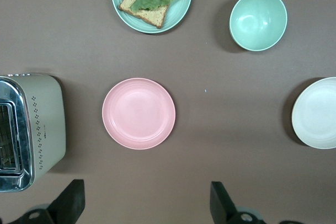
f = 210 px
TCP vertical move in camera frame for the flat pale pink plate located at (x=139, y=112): up
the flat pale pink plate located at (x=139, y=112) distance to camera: 60.1 centimetres
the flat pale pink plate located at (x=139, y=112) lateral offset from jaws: 5.2 centimetres to the left
